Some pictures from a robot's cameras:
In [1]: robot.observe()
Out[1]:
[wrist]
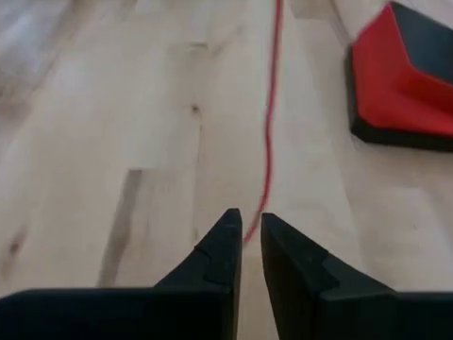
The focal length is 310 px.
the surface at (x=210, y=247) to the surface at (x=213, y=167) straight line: 4.7 in.
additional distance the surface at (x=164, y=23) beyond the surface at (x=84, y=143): 4.5 in.
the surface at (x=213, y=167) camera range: 7.6 in.
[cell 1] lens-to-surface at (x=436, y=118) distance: 7.2 in.
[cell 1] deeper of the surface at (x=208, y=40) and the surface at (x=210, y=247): The surface at (x=208, y=40).
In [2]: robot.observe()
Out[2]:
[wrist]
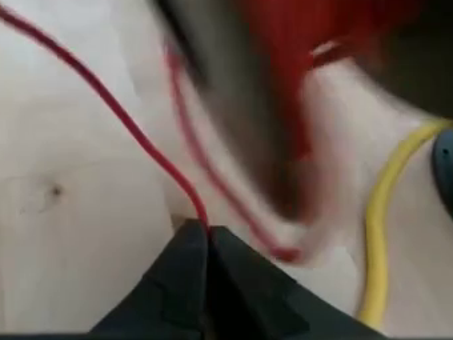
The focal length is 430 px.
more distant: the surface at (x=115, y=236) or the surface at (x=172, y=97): The surface at (x=172, y=97).
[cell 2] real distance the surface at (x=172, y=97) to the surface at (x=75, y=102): 1.1 in.
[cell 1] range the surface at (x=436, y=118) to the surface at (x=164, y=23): 10.6 in.
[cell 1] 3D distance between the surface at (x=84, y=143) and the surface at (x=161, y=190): 2.9 in.
